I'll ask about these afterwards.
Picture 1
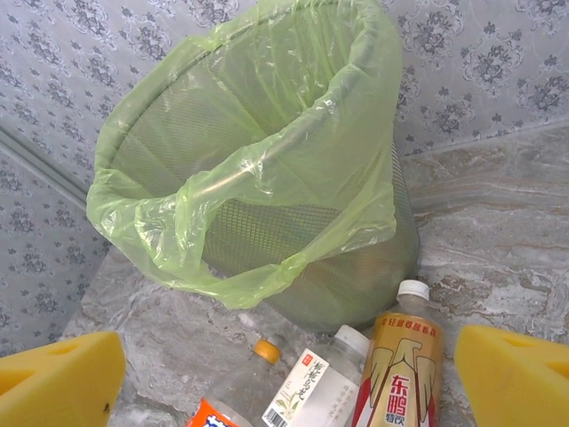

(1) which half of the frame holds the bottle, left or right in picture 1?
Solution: Right
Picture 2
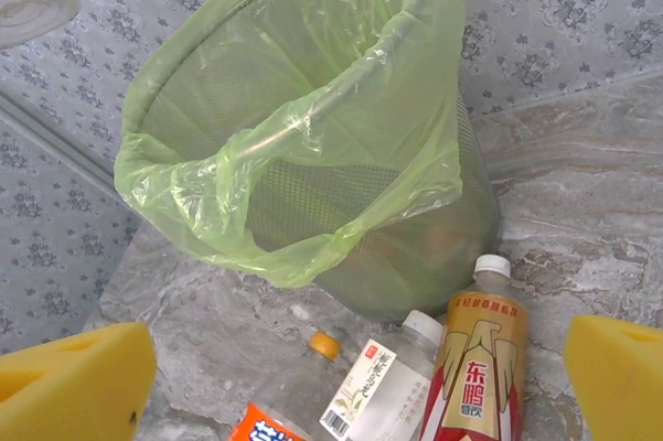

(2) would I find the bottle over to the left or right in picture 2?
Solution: Right
